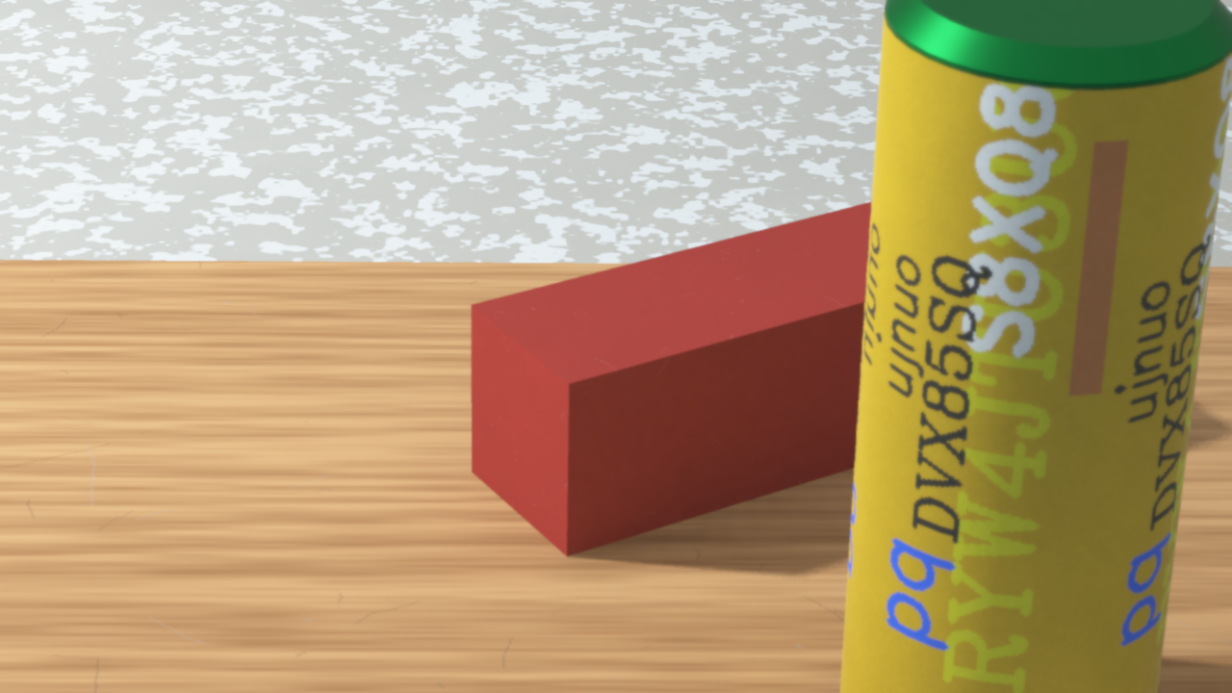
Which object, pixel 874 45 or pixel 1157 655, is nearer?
pixel 1157 655

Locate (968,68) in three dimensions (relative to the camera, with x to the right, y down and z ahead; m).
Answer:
(0.051, -0.040, 0.434)

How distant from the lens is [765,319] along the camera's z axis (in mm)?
566

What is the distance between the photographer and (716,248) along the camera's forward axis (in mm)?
593

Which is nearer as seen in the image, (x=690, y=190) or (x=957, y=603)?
(x=957, y=603)

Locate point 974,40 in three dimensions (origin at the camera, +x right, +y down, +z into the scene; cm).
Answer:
(5.2, -4.4, 43.6)

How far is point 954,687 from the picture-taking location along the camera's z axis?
48.1 centimetres

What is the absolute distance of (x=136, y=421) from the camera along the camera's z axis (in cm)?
60.2

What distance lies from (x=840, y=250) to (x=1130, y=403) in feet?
0.468

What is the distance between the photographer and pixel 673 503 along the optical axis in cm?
56.9

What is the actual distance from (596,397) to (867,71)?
0.813ft

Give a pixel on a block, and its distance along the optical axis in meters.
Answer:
(673,381), 0.556 meters

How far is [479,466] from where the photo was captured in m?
0.583

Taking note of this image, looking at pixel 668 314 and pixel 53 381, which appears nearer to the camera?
pixel 668 314

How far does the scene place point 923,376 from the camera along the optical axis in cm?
46.1

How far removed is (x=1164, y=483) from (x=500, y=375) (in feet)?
0.474

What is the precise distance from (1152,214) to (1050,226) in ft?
0.051

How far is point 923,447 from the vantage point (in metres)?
0.466
